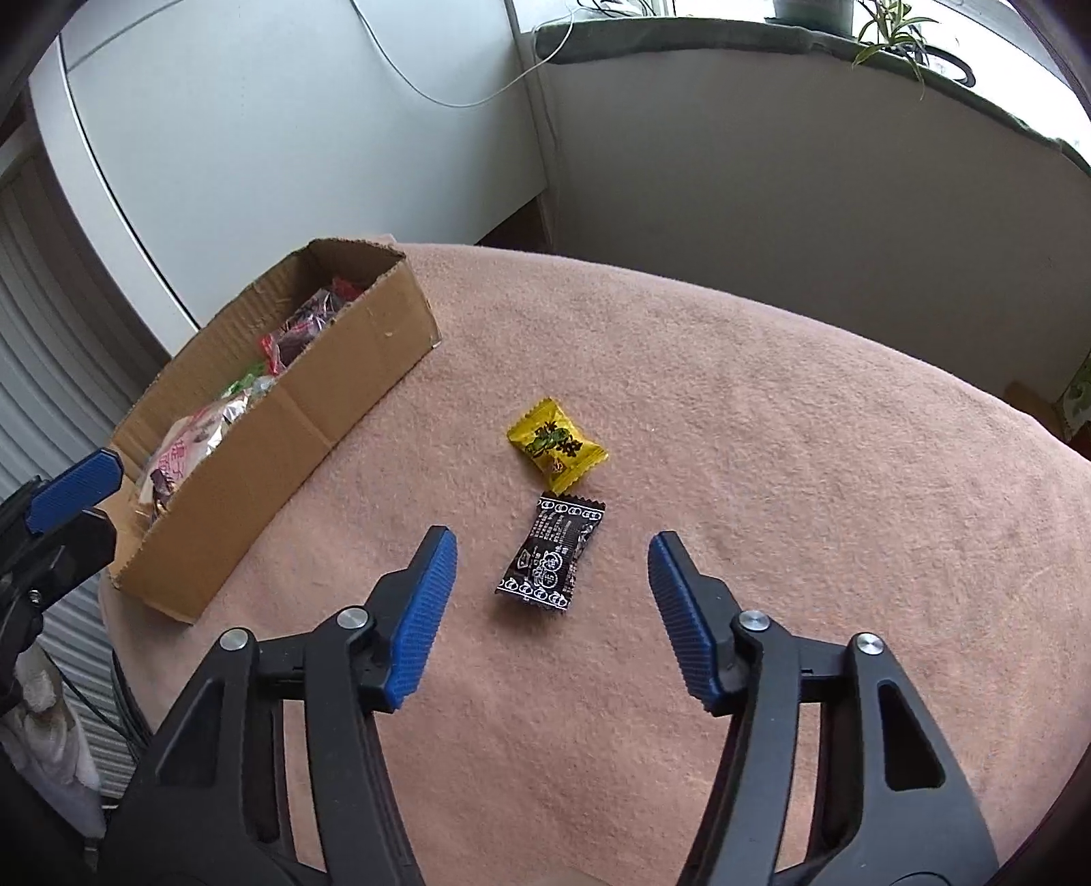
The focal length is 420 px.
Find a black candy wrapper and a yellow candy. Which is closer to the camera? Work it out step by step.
Black candy wrapper: at (552, 556), depth ~ 15.5 cm
Yellow candy: at (556, 444), depth ~ 18.5 cm
Depths: 15.5 < 18.5
Closer: black candy wrapper
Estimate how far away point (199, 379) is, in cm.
25.3
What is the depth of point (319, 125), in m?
0.317
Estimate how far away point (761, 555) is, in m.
0.148
